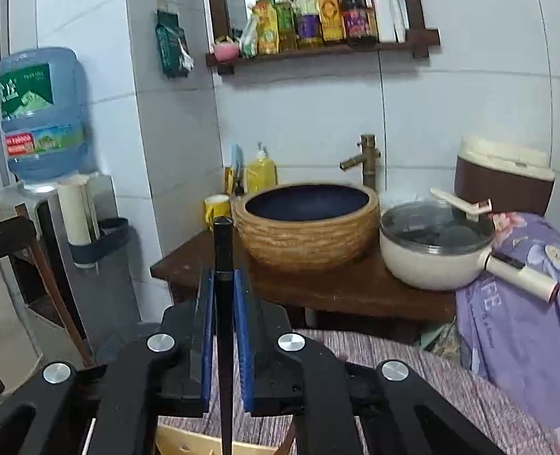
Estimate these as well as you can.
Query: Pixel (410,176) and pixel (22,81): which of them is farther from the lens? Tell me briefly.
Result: Between pixel (410,176) and pixel (22,81), the object deeper in the scene is pixel (410,176).
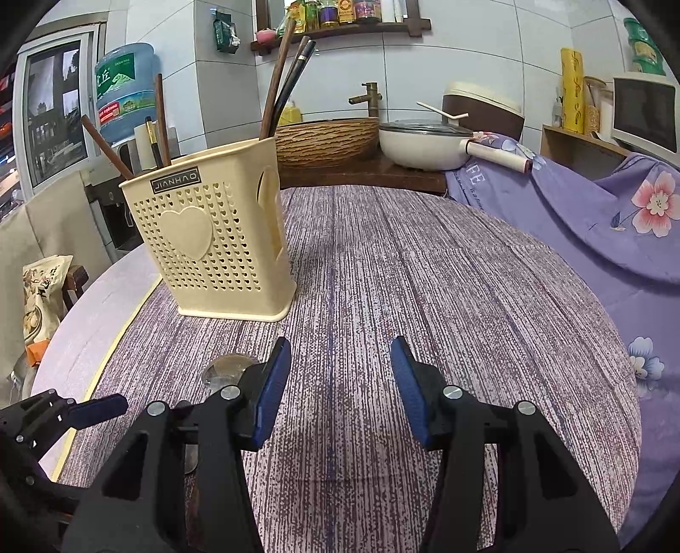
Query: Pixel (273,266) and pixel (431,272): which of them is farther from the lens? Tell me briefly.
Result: Between pixel (273,266) and pixel (431,272), the object deeper in the scene is pixel (431,272).
